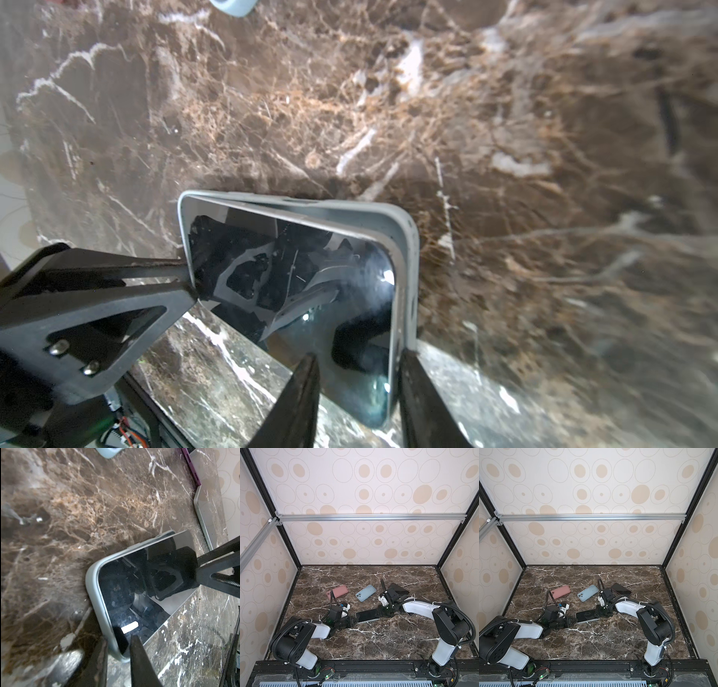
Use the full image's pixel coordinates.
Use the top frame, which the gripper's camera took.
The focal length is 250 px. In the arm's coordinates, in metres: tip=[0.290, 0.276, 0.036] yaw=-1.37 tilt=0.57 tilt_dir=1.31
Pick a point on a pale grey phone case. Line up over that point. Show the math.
Pale grey phone case: pixel (408, 248)
Where the gripper would land: (358, 363)
Gap right in the image ≈ 0.015 m
Gap up in the image ≈ 0.042 m
Image right, in the arm's axes = (cos(yaw), sin(yaw)) = (cos(-1.37), sin(-1.37)) = (0.199, -0.980)
Image up, in the arm's axes = (-sin(yaw), cos(yaw)) = (0.980, 0.199)
Move = gap right × image right + gap up × image up = 0.015 × (0.199, -0.980) + 0.042 × (0.980, 0.199) = (0.044, -0.006) m
Target = tip + move = (0.290, 0.276) + (0.044, -0.006) = (0.334, 0.270) m
Distance to move = √(0.044² + (-0.006)²) = 0.044 m
Lined up before the move (within 0.02 m)? 0.044 ≥ 0.02, so no
